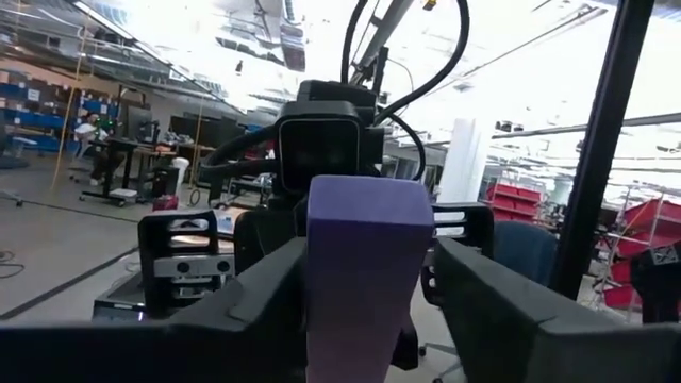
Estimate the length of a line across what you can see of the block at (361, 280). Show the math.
True size ≈ 2.8 cm
Edge pixels: (305, 278), (416, 282)
Apparent size = sqrt((416 - 305)^2 + (282 - 278)^2) = 111 px
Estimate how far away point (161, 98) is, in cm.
518.3
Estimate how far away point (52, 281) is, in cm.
257.8
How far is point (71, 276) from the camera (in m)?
2.73
